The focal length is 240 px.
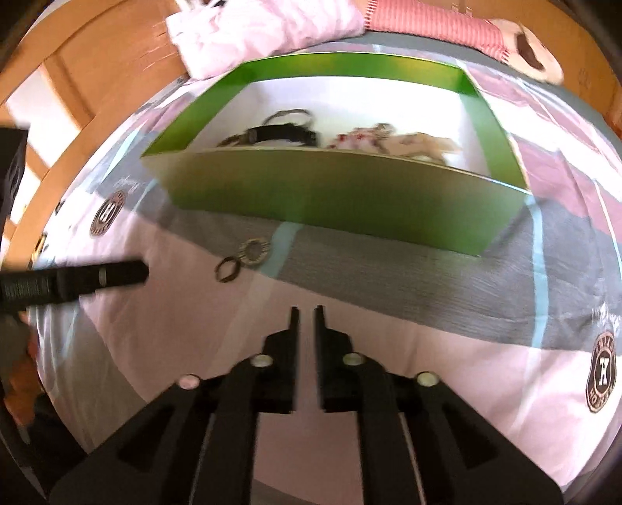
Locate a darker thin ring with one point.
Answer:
(228,269)

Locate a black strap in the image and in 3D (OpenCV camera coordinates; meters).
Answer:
(280,134), at (-0.027, -0.121, 0.221)

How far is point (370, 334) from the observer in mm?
131

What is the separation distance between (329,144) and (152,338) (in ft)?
0.76

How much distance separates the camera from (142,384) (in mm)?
130

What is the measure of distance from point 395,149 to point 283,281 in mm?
108

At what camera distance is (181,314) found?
0.512 ft

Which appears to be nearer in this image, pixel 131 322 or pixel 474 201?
pixel 474 201

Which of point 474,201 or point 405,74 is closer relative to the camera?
point 474,201

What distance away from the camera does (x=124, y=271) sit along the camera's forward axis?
10.8cm

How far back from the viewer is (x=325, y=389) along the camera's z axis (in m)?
0.07

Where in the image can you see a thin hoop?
(289, 115)

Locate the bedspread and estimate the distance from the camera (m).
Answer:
[427,280], 0.139 m

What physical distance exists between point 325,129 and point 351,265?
158mm

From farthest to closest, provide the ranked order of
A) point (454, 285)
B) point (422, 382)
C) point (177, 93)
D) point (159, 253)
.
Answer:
point (177, 93), point (159, 253), point (454, 285), point (422, 382)

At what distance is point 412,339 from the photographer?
124mm

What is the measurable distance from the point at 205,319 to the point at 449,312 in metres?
0.16

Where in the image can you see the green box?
(342,202)

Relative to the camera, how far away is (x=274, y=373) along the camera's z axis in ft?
0.25

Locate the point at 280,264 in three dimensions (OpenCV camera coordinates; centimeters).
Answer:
(-1.8, 0.8, 16.2)

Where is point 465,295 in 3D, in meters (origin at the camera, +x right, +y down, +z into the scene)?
(0.103, 0.027, 0.129)

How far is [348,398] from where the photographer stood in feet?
0.22
